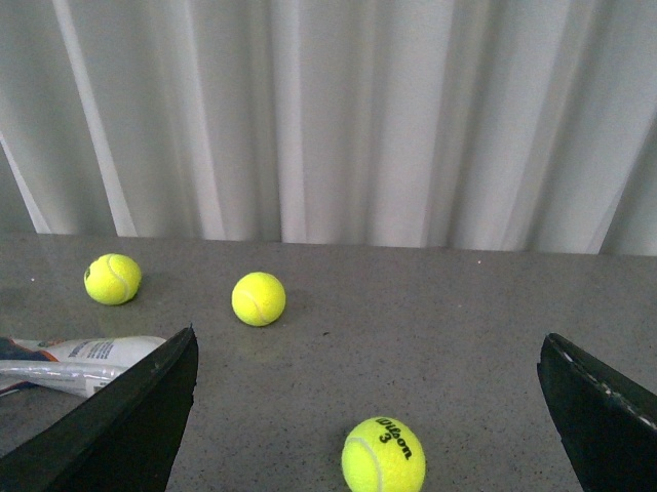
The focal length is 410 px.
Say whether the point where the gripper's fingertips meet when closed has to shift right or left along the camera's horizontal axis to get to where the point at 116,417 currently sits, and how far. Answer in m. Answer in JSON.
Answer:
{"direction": "left", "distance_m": 0.044}

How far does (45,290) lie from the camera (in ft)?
1.880

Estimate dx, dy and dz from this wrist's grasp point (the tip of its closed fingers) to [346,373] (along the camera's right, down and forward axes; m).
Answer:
(0.012, 0.114, 0.356)

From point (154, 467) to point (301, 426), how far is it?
33.9cm

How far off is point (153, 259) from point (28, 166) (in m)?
0.248

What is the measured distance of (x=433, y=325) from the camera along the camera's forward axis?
531 mm

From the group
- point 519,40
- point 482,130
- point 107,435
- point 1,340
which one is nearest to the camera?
point 107,435

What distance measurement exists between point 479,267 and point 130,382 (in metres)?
0.644

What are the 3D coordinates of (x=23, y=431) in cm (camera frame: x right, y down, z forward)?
(-29.3, 17.3, 38.8)

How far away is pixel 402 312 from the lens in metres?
0.552

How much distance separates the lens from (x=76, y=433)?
0.066 metres

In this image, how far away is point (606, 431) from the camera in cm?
7.7

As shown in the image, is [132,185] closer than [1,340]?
No

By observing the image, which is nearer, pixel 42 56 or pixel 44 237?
pixel 42 56

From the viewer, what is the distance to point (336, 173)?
65.6 centimetres

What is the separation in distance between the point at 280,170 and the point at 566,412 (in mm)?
602

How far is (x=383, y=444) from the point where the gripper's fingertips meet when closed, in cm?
25.6

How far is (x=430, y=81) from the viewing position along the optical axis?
571mm

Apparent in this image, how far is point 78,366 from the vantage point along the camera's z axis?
1.220 feet

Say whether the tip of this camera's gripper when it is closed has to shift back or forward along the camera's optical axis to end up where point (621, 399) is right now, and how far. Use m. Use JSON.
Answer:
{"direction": "back", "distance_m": 0.026}

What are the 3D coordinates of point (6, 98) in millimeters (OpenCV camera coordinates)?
(-470, -222, 591)

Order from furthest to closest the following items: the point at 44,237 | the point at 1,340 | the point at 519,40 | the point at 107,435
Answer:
1. the point at 44,237
2. the point at 519,40
3. the point at 1,340
4. the point at 107,435

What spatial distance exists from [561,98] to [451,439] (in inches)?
19.89

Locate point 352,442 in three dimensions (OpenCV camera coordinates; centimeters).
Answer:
(1.9, 15.6, 33.1)

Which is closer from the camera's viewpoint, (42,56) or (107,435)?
(107,435)

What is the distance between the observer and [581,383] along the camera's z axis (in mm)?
83

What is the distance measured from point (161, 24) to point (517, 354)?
637 mm
